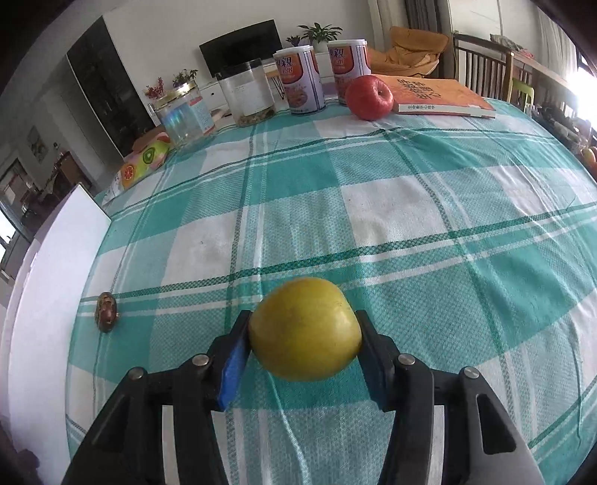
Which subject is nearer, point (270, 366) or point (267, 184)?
point (270, 366)

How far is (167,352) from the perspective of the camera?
0.478 feet

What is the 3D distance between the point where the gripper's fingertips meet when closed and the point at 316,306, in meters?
0.047

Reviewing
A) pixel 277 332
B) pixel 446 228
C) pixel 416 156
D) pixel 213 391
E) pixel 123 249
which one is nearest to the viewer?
pixel 213 391

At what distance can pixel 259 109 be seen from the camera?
1.088 feet

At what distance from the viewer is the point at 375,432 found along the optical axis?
0.093m

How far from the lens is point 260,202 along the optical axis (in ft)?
0.710

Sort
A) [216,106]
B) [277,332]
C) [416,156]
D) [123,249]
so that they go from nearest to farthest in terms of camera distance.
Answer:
[277,332] → [416,156] → [123,249] → [216,106]

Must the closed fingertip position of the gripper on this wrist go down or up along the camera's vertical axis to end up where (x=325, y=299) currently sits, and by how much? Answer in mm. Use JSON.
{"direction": "up", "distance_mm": 20}

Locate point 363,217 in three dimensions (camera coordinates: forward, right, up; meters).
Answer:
(0.177, 0.048, 0.031)

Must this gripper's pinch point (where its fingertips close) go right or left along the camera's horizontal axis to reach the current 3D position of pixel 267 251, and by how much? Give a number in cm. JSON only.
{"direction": "left", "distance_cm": 2.8}

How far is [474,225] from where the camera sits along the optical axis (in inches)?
5.83

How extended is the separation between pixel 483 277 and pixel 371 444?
130mm

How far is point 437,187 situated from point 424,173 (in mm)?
24

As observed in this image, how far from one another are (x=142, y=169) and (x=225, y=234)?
313 mm

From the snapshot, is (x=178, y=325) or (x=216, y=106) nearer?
(x=178, y=325)

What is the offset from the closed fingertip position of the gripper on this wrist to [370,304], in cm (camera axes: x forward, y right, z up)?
(0.8, 4.2, 0.7)

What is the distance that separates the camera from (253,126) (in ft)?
1.120

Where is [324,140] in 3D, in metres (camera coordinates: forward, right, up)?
(0.260, 0.028, 0.145)

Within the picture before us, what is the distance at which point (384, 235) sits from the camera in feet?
0.535

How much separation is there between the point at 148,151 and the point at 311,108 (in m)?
0.316

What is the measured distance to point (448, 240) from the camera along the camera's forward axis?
0.148 metres

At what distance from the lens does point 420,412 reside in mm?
47

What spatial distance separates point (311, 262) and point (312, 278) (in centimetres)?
6.9

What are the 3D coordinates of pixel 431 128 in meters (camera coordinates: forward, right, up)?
(0.238, 0.175, 0.174)

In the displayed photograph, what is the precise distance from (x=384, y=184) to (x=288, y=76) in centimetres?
24.8

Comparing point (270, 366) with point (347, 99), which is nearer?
point (270, 366)
